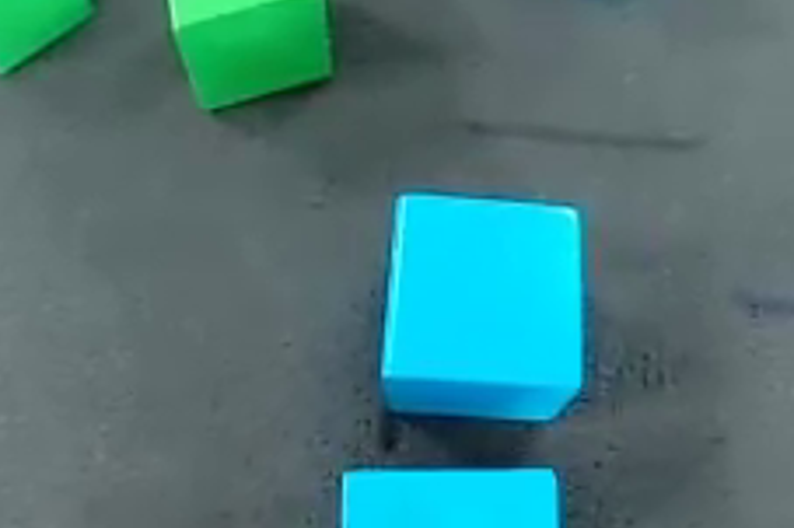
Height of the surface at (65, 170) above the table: 0.000 m
